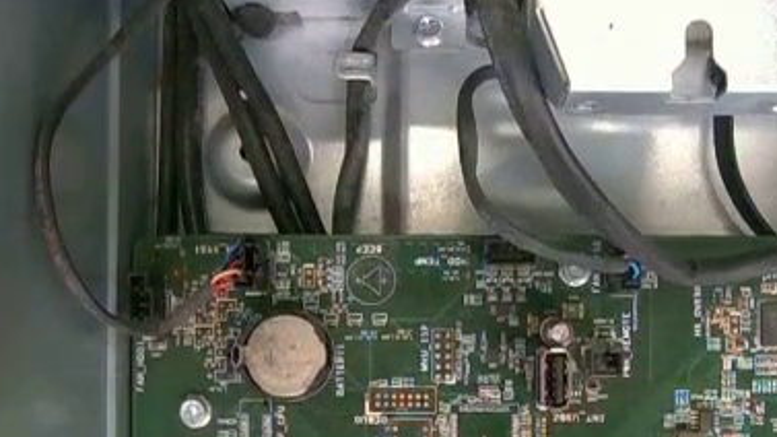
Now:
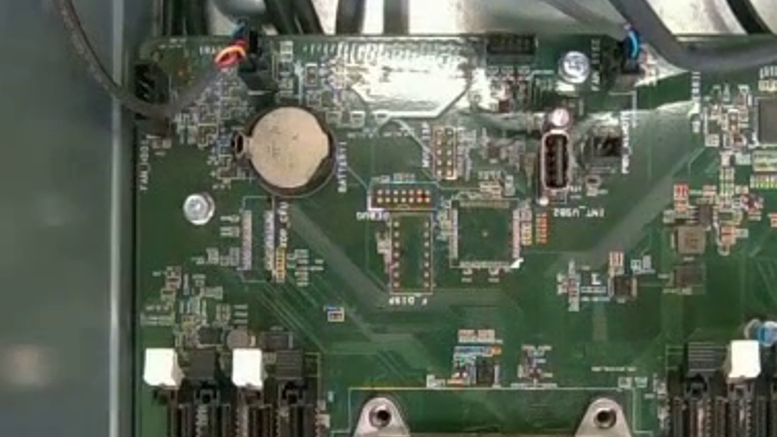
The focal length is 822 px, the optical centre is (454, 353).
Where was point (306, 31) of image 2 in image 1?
[302, 224]
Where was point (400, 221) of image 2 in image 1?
[399, 426]
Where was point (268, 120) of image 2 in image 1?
[265, 328]
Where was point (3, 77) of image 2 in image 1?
out of view
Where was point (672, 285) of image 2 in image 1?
out of view
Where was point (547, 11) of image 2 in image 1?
[547, 201]
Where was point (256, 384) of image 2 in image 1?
out of view
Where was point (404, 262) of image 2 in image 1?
out of view
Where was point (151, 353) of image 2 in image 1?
out of view
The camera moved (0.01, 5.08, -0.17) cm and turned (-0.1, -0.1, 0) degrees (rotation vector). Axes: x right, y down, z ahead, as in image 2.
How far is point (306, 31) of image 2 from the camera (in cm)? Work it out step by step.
Same point in image 1: (302, 224)
Lens distortion: small
With the camera's turn undone = (302, 224) rotated by (0.1, 0.1, 0) degrees = (303, 223)
Shift in y = 223 − 31 = 192 px
Pixels from centre = 223 − 353 = -130 px
Depth = (focal length × move down − pixels from centre × move ahead) / shift = (822 × 5.08 − (-130) × (-0.17)) / 192 = (4175.76 − 22.1) / 192 = 4153.66 / 192 = 21.6 cm
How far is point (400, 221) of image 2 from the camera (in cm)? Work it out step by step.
Same point in image 1: (399, 426)
Lens distortion: small
With the camera's turn undone = (399, 426) rotated by (0.1, 0.1, 0) degrees = (400, 425)
Shift in y = 425 − 221 = 204 px
Pixels from centre = 425 − 353 = 72 px
Depth = (focal length × move down − pixels from centre × move ahead) / shift = (822 × 5.08 − 72 × (-0.17)) / 204 = (4175.76 − (-12.24)) / 204 = 4188 / 204 = 20.5 cm
